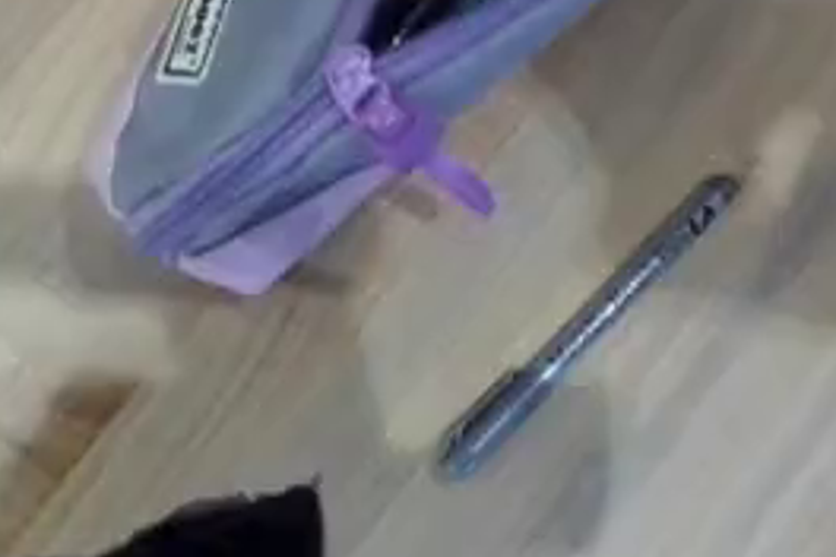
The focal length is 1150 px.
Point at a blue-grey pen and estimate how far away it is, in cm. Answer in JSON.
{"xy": [486, 425], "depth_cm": 39.0}
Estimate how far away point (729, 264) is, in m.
0.41
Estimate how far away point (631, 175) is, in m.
0.40
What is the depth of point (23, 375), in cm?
37.1
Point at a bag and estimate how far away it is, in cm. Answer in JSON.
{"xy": [277, 121], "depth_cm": 29.2}
